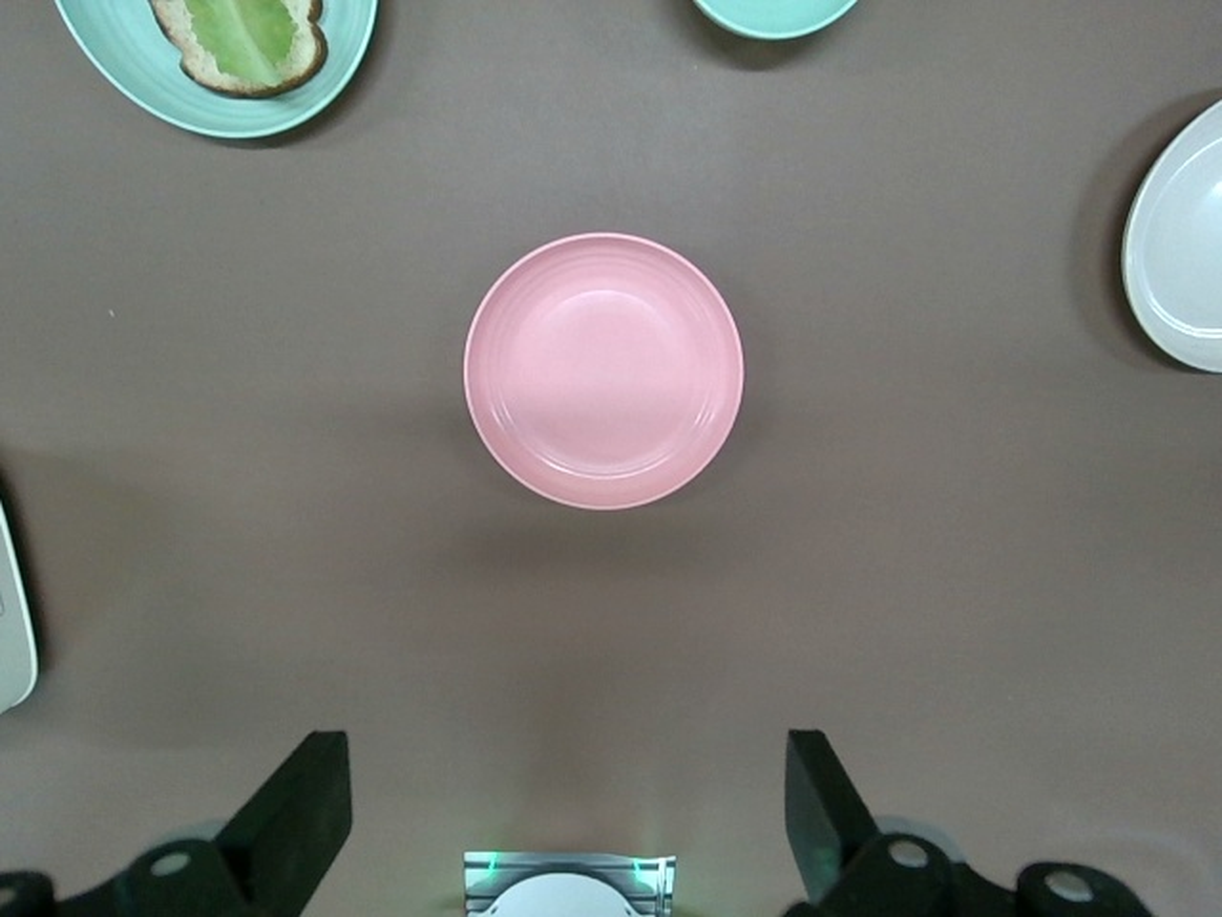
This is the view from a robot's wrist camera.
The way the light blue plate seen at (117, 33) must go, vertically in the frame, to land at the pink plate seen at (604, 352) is down.
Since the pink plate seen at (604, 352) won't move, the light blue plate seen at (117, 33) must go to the right in the image to meet it.
